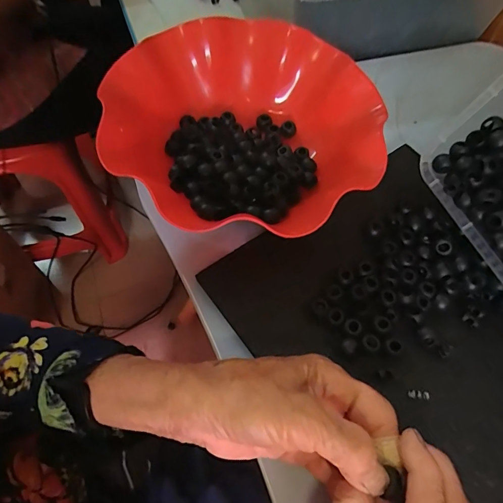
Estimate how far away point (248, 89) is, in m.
0.290
